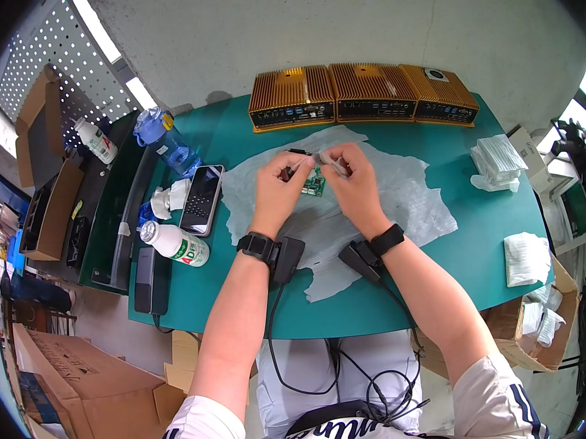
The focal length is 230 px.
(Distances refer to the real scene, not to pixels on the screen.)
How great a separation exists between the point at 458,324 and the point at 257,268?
0.989ft

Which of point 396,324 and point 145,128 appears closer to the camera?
point 396,324

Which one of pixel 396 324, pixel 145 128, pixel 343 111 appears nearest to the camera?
pixel 396 324

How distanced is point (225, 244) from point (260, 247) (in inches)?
3.85

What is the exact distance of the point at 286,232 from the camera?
14.95 inches

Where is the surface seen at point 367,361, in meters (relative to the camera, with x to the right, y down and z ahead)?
(0.174, 0.336, 0.437)

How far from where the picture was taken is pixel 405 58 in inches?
16.64

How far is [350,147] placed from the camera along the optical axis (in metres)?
0.321

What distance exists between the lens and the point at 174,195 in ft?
1.454

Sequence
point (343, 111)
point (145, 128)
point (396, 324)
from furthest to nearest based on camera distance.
point (343, 111)
point (145, 128)
point (396, 324)

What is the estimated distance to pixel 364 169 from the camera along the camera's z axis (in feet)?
0.989

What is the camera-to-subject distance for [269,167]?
1.080 feet

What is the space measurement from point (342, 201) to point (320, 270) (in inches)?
4.38

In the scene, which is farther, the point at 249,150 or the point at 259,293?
the point at 249,150

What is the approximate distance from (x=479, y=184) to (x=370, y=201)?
0.873ft

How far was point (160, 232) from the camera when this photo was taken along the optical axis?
0.894 feet

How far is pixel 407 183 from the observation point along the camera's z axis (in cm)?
37.1

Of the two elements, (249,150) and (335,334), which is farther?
(249,150)

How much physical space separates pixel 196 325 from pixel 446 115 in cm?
70.4

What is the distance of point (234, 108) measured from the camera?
1.801ft

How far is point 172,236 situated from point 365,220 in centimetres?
27.9

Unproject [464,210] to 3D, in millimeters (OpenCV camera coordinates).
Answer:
(323, -20, 337)

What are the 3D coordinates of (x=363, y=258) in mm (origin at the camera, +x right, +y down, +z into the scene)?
(100, 54, 305)
